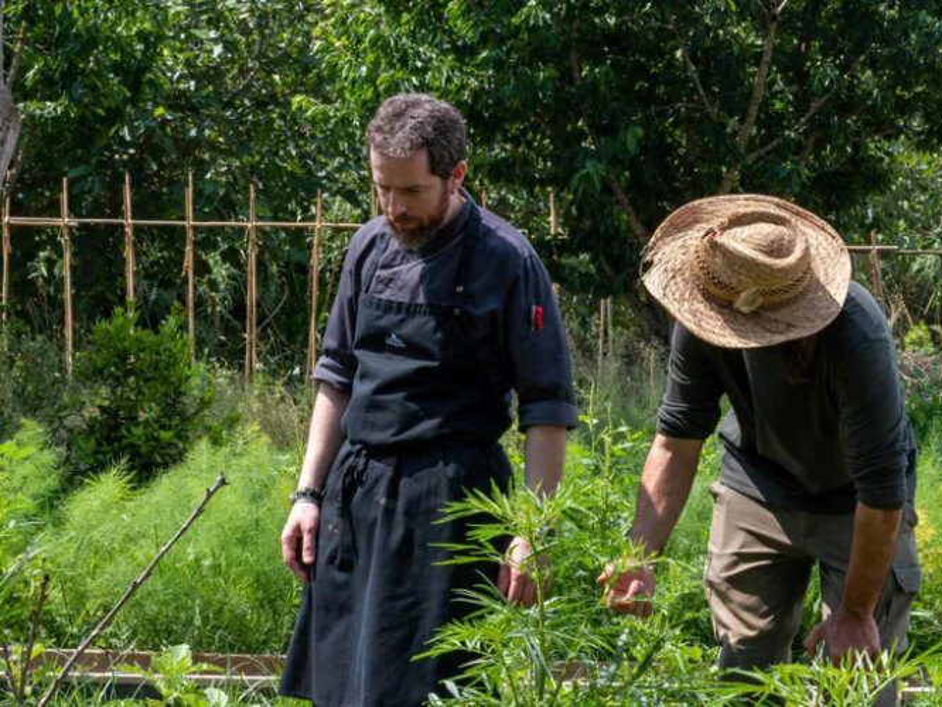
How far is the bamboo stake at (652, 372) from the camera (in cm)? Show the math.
Edge pixels: (652, 346), (652, 397)
True size ≈ 30.1 cm
Size in pixels = 397 - 346 = 51 px
Focal length ≈ 1550 px
Distance = focal length * true size / size in pixels = 1550 * 30.1 / 51 = 914.8 cm
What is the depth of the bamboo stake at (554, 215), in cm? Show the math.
Edge pixels: (553, 190), (555, 235)
True size ≈ 30.7 cm
Size in pixels = sqrt((555 - 553)^2 + (235 - 190)^2) = 45 px
Distance = focal length * true size / size in pixels = 1550 * 30.7 / 45 = 1057.4 cm
